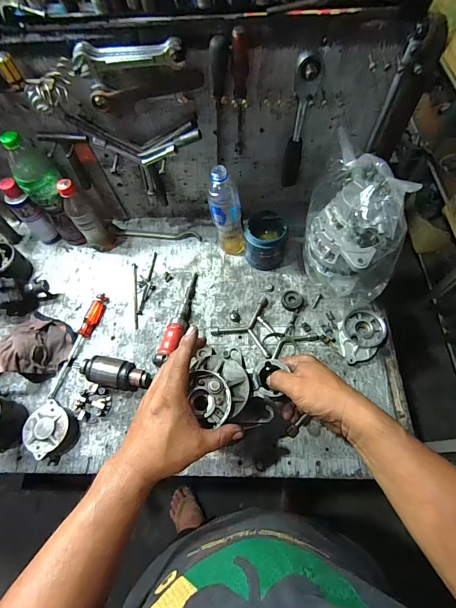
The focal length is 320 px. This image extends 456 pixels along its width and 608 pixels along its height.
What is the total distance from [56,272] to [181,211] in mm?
335

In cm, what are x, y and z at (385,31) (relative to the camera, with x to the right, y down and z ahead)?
(22.5, -38.7, 44.9)

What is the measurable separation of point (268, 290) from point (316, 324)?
0.415ft

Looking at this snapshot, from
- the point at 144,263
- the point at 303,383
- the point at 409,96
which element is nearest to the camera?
the point at 303,383

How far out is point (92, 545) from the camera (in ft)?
1.04

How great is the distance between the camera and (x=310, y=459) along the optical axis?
54.9cm

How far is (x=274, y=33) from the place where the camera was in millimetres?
448

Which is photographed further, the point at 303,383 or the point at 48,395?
the point at 48,395

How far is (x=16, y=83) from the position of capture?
0.48 metres

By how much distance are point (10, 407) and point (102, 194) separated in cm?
50.0

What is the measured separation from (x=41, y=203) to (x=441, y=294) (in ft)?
5.25

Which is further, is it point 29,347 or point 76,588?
point 29,347

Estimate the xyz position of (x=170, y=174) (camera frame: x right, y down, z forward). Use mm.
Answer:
(-125, -281, 688)

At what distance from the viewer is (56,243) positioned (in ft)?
2.61

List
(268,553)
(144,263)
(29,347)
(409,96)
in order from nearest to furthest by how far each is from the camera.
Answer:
(268,553) < (409,96) < (29,347) < (144,263)

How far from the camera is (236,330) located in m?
0.66

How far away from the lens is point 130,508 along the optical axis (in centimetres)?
33.8

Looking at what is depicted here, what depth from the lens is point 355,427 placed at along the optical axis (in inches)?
14.49

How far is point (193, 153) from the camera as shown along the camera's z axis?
638 millimetres

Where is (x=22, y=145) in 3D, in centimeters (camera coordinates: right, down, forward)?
(-38.8, -30.0, 59.7)

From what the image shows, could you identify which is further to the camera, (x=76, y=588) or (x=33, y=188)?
(x=33, y=188)

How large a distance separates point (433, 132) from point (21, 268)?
74.48 inches

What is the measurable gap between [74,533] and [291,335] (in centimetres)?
46.9
